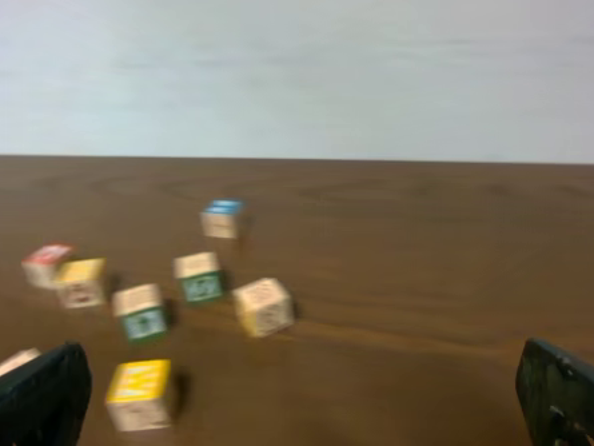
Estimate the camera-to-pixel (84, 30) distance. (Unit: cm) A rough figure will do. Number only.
60
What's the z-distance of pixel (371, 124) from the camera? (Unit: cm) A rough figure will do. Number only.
57
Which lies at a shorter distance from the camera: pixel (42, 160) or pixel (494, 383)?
pixel (494, 383)
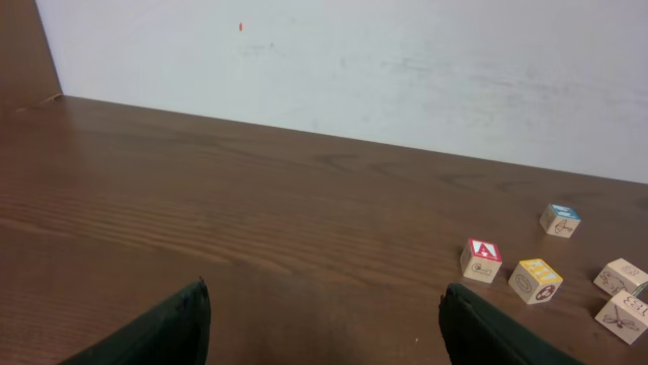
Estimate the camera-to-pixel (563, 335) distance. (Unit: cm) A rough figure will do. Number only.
29
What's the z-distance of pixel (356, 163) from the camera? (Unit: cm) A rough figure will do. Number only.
53
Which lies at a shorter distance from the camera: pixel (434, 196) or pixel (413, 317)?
pixel (413, 317)
